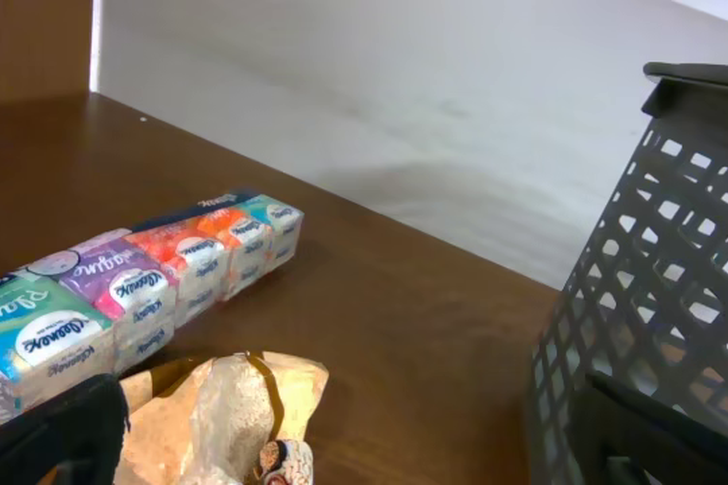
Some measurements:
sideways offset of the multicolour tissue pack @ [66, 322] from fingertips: 15.2 centimeters left.
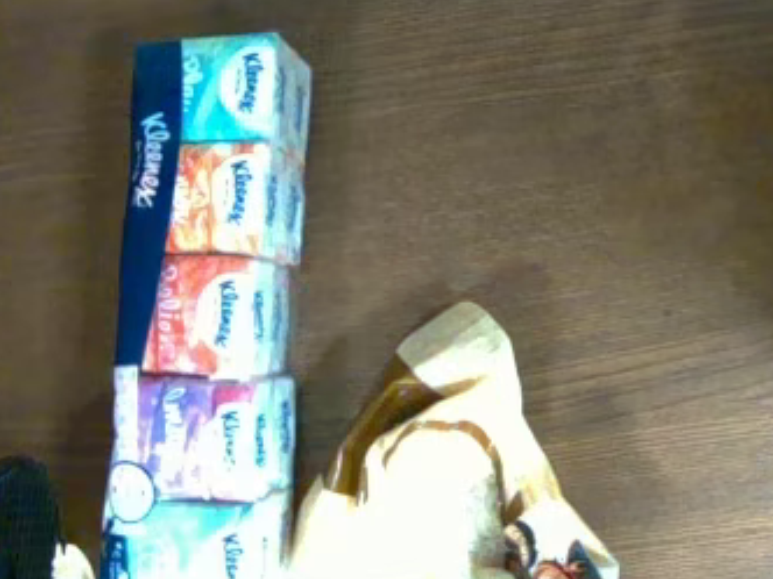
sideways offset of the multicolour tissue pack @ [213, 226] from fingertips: 11.2 centimeters left.
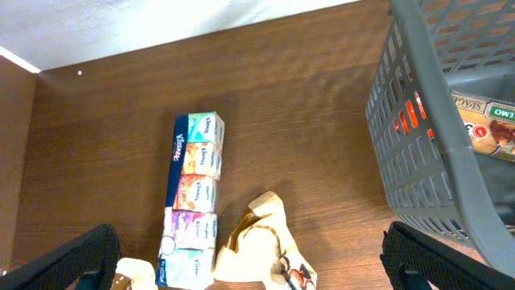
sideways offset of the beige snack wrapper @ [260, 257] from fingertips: 0.3 centimeters right.
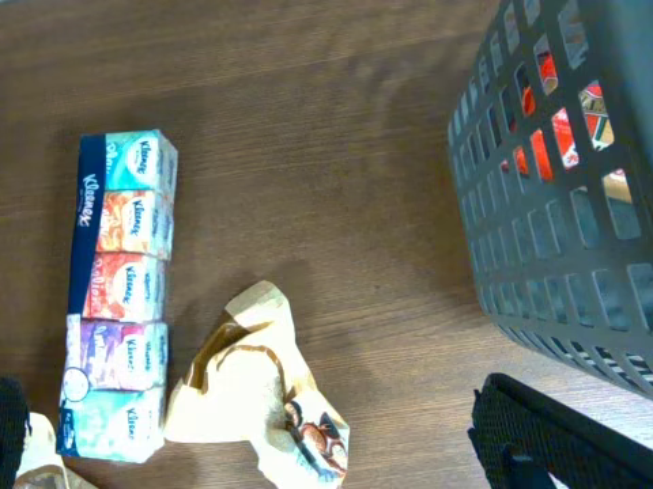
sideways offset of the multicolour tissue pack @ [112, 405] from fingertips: 11.6 centimeters left.
